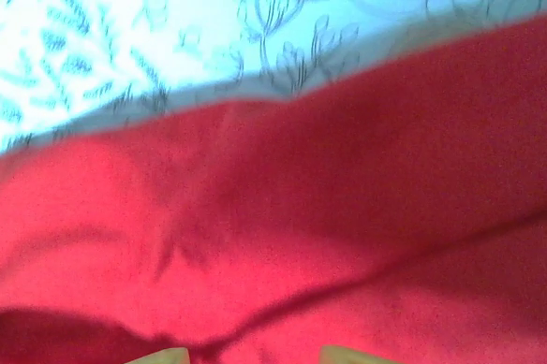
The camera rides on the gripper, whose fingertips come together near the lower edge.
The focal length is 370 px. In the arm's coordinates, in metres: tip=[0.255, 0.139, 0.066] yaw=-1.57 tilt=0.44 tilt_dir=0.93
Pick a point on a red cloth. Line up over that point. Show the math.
Red cloth: pixel (364, 214)
Spot straight below the gripper: (296, 298)
Offset right in the picture ≈ 0.023 m
Offset up in the picture ≈ 0.033 m
Picture right, in the arm's axes = (cos(yaw), sin(yaw)) = (cos(-1.57), sin(-1.57)) = (0.001, -1.000)
Picture up, in the arm's axes = (-sin(yaw), cos(yaw)) = (1.000, 0.001)
Move = offset right × picture right + offset up × picture up = 0.023 × (0.001, -1.000) + 0.033 × (1.000, 0.001) = (0.033, -0.023) m
Target = tip + move = (0.255, 0.139) + (0.033, -0.023) = (0.288, 0.116) m
Distance to move = √(0.033² + (-0.023)²) = 0.040 m
Already lined up (within 0.02 m)? 0.040 ≥ 0.02, so no
